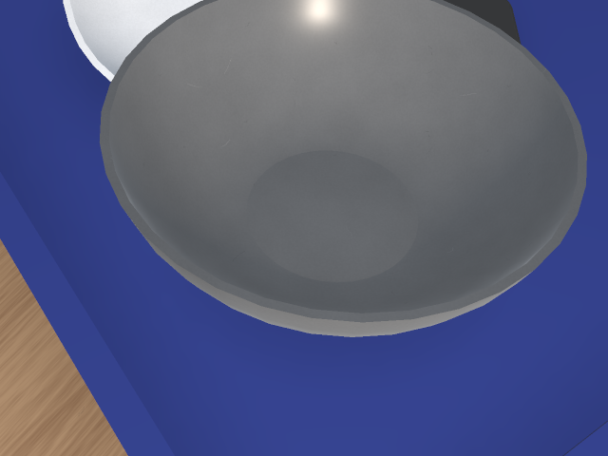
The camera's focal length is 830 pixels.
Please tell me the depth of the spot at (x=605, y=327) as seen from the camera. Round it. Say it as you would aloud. Thirteen inches.
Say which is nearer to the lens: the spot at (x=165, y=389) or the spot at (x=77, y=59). The spot at (x=165, y=389).
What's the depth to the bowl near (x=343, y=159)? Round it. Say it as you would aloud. Thirteen inches.
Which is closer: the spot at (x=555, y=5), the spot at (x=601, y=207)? The spot at (x=601, y=207).
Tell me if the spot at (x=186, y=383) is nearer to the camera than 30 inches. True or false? True.
